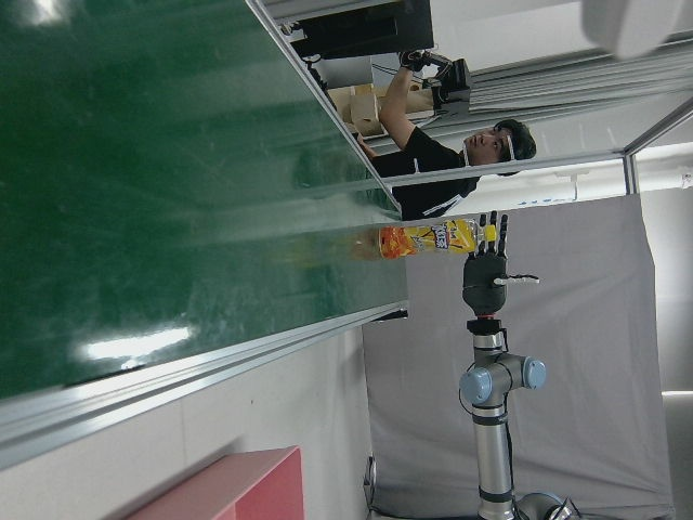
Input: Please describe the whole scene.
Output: The image appears rotated sideways and shows a glossy green tabletop with a metallic edge, on which a bottle with a yellow label and an orange lower part is standing. A black robotic hand attached to a grey jointed arm is positioned at the top of the bottle, in front of a grey curtain. A dark-haired person in a black shirt is in the background with a hand on a piece of black equipment, and a pink object is visible near the edge of the view.
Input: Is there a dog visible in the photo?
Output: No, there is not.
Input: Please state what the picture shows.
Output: The picture, which appears turned on its side, shows a black robotic hand on a jointed arm beside a bottle with a yellow label on a green surface, with a person in the background.
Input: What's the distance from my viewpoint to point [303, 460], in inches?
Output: roughly 40 inches
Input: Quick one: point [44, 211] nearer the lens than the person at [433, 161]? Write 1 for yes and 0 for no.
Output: 1
